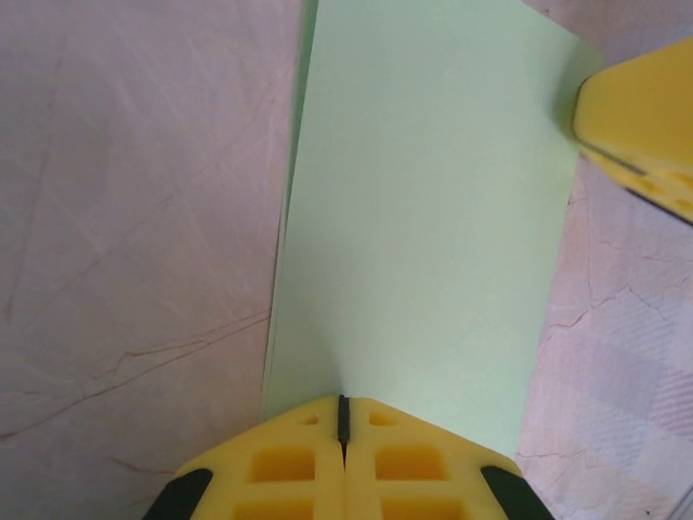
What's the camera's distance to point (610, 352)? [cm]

19.9

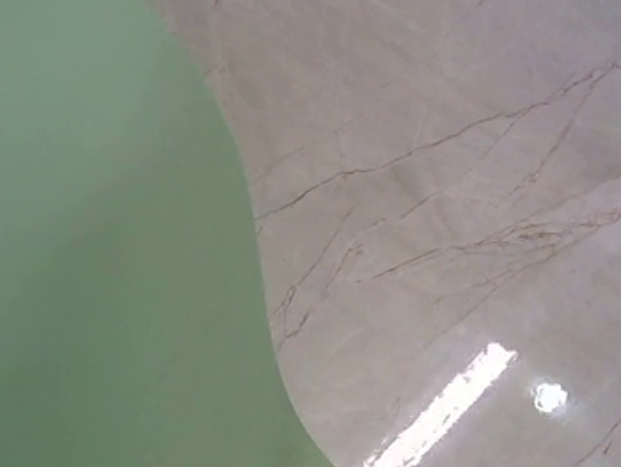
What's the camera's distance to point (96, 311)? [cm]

14.0

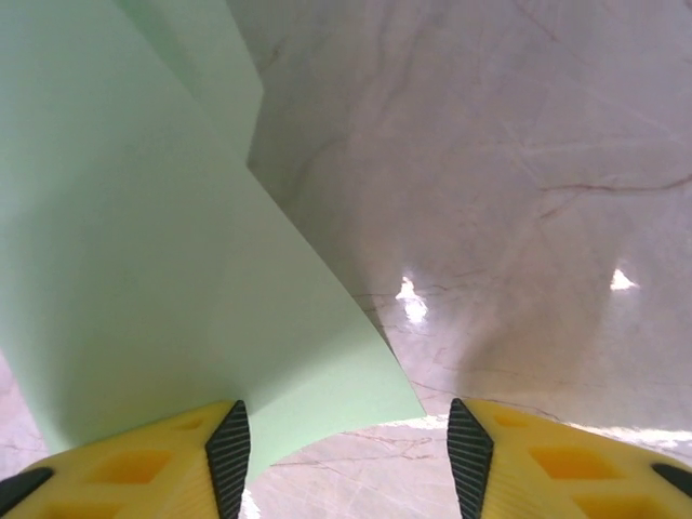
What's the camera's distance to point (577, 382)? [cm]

8.8

